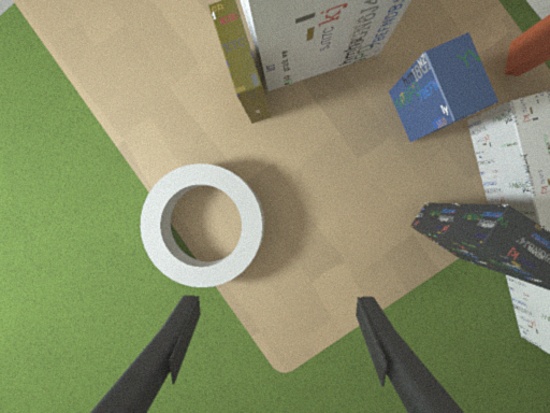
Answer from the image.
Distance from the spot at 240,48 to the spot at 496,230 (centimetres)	20.2
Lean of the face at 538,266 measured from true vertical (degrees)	90
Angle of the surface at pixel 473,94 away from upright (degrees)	90
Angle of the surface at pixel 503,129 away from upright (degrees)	0
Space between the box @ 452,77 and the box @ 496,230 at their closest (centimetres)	5.9
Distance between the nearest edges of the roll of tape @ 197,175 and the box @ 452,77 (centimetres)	15.4
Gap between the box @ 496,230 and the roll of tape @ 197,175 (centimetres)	13.9
